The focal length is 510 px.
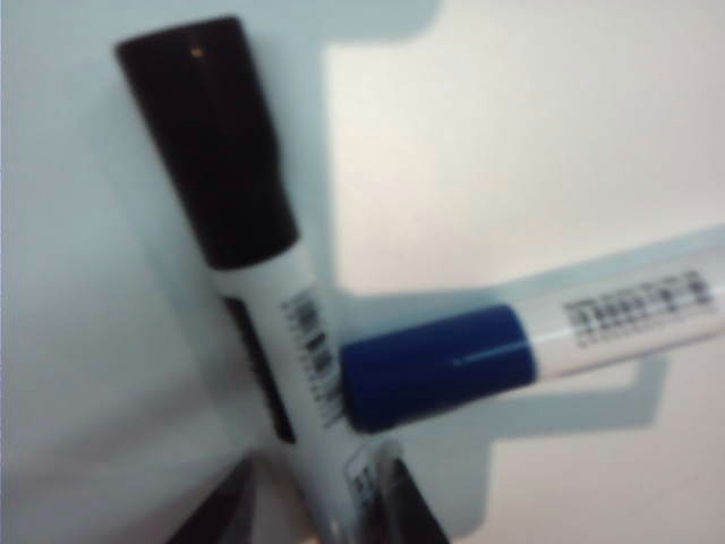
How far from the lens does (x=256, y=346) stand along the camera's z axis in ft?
0.258

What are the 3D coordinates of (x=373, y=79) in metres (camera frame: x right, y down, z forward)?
(0.000, -0.031, 0.082)

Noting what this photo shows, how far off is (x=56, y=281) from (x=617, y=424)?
0.116 meters

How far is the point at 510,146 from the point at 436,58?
19 millimetres

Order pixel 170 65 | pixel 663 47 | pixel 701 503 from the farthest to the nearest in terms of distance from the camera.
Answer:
1. pixel 701 503
2. pixel 663 47
3. pixel 170 65

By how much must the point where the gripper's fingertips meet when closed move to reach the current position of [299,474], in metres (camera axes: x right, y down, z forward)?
(-0.003, -0.003, -0.005)

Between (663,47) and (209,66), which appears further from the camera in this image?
(663,47)

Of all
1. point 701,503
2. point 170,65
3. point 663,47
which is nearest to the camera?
point 170,65

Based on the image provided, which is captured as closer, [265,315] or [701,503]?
[265,315]

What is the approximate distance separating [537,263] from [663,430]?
54 mm

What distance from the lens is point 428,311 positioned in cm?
9.7

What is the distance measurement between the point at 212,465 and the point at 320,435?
0.115ft

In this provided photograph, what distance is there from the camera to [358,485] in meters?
0.092

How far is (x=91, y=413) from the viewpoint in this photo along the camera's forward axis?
99mm

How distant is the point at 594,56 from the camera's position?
0.277 ft

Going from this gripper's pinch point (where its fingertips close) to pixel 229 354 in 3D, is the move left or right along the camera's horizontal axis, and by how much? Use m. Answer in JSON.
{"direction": "left", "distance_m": 0.018}

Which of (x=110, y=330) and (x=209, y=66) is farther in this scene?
(x=110, y=330)

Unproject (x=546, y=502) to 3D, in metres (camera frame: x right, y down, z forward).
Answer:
(0.041, 0.054, 0.121)

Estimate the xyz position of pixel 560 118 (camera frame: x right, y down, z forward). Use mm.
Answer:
(32, -26, 88)

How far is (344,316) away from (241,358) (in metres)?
0.021

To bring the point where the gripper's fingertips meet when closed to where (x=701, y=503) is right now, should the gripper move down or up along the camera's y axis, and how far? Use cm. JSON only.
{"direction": "down", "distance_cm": 1.9}

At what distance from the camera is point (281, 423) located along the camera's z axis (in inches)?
3.34

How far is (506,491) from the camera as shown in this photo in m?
0.118

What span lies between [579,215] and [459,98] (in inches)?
1.25

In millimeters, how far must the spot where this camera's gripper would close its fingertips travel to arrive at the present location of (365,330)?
28

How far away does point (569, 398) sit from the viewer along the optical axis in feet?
0.361

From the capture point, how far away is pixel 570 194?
0.093 m
